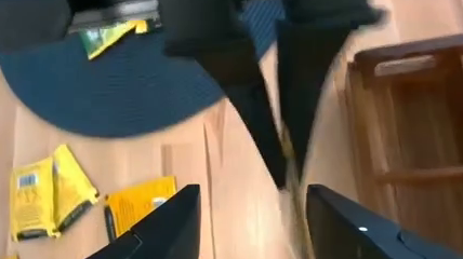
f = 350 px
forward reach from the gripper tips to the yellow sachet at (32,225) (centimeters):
19.7
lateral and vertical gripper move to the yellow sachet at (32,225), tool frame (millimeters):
left 200, down 139
